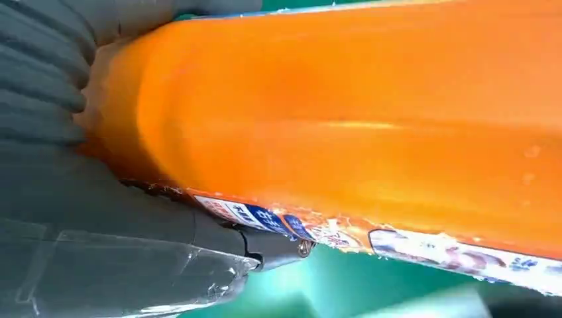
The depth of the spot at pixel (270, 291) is 442 millimetres.
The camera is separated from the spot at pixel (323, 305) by 502 millimetres.
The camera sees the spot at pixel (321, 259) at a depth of 404 millimetres.
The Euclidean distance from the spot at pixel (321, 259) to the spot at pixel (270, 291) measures 104 millimetres.
